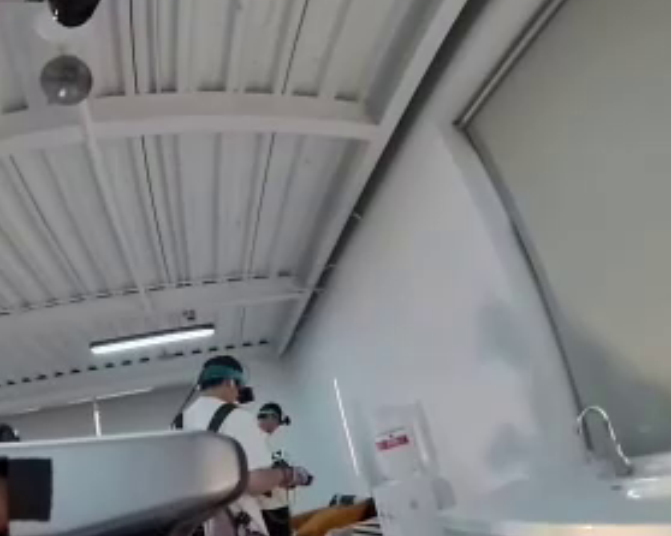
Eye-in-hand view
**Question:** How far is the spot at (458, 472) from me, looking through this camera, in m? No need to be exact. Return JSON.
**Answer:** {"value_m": 1.60}

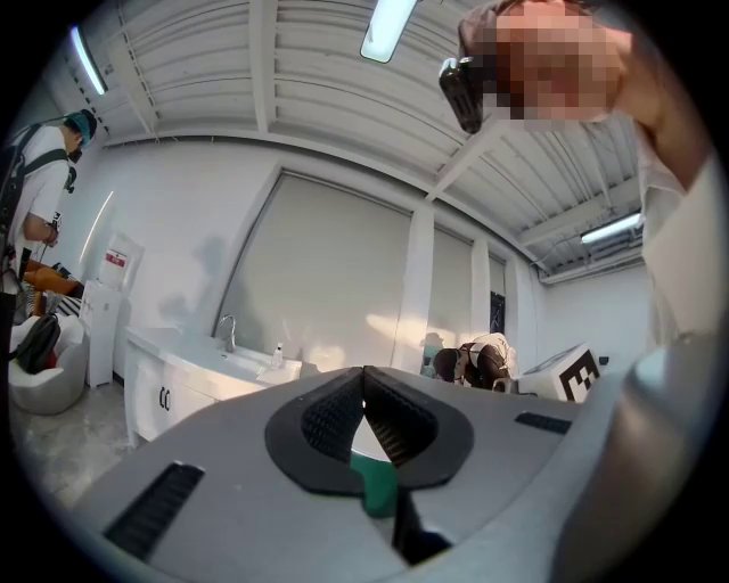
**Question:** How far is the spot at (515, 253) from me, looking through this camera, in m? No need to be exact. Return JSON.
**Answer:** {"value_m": 2.20}

